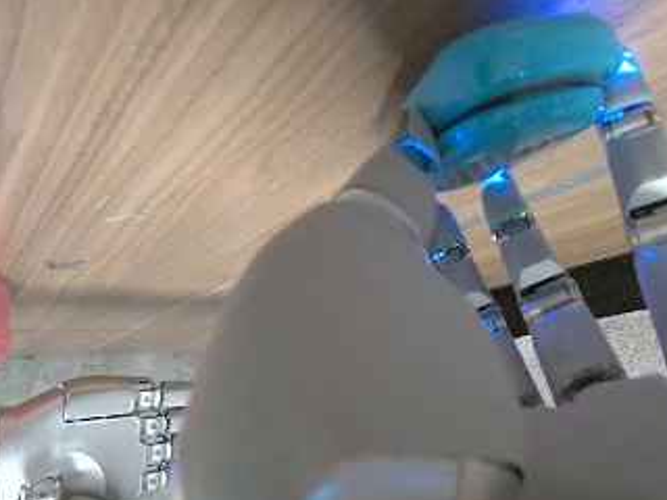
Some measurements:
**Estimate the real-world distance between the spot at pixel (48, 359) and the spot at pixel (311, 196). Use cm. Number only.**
67.0

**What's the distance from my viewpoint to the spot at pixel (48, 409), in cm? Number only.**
34.3

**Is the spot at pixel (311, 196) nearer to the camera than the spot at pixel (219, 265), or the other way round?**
spot at pixel (311, 196)

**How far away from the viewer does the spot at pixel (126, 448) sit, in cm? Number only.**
36.1

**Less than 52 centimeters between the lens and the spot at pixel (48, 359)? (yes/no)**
no

